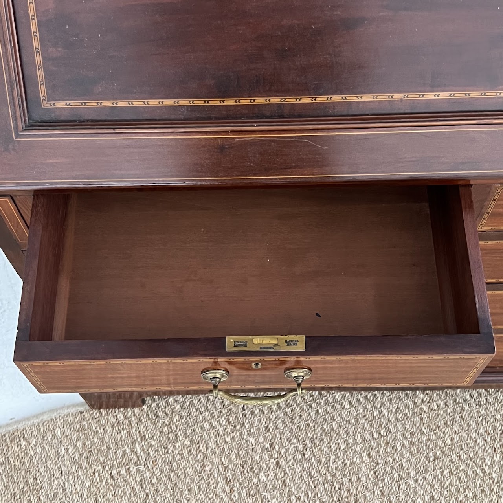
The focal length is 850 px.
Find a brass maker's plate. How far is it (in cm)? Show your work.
Position in the image: (266, 343)
Endpoints: (226, 343), (305, 342)
Size in pixels = sqrt((305 - 226)**2 + (343 - 342)**2) = 79 px
Real size ~ 7.5 cm
Depth = focal length * real size / size in pixels = 850 * 7.5 / 79 = 80.7 cm
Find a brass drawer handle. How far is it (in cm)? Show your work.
Position in the image: (256, 400)
Endpoints: (201, 376), (305, 391)
Size in pixels = sqrt((305 - 201)**2 + (391 - 376)**2) = 105 px
Real size ~ 10.5 cm
Depth = focal length * real size / size in pixels = 850 * 10.5 / 105 = 85.0 cm
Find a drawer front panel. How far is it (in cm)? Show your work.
Position in the image: (250, 376)
Endpoints: (28, 376), (489, 358)
Size in pixels = sqrt((489 - 28)**2 + (376 - 358)**2) = 461 px
Real size ~ 45.8 cm
Depth = focal length * real size / size in pixels = 850 * 45.8 / 461 = 84.4 cm
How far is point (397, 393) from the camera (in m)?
1.151
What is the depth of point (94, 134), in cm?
81.2
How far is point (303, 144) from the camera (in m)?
0.812
